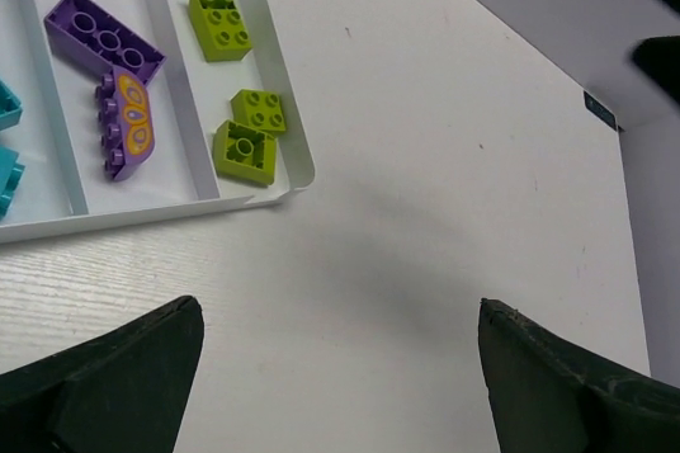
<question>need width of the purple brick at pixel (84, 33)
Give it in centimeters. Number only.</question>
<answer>3.8</answer>
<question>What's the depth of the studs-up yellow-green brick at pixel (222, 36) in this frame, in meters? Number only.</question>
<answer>0.367</answer>
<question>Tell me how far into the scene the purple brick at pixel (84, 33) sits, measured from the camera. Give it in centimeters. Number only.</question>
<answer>29.8</answer>
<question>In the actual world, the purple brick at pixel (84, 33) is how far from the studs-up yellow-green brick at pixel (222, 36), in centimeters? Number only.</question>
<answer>9.9</answer>
